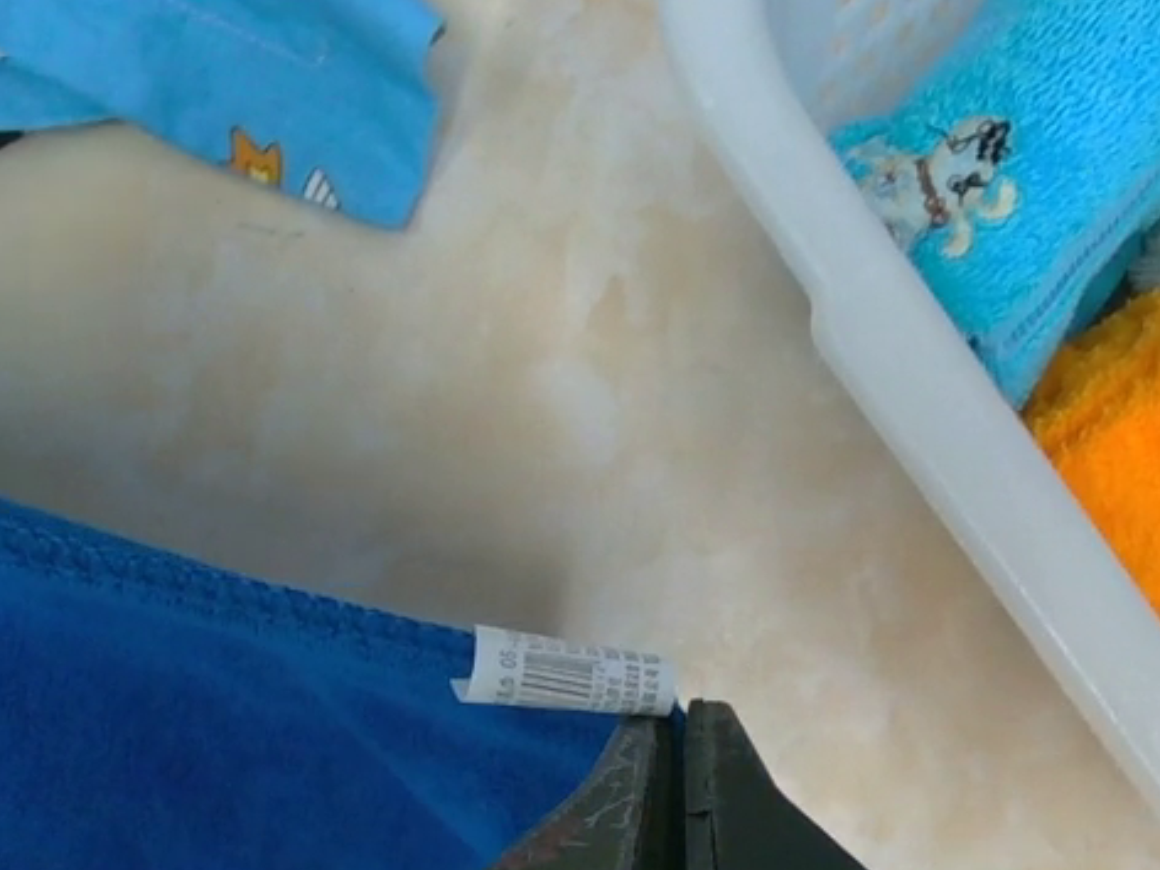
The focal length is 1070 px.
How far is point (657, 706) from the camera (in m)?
0.143
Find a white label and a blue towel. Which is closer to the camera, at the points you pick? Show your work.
White label: at (532, 672), depth ≈ 14.2 cm
Blue towel: at (25, 726), depth ≈ 16.9 cm
Comparison: 14.2 < 16.9
Closer to the camera: white label
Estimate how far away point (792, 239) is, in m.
0.136
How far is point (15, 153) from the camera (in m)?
0.211
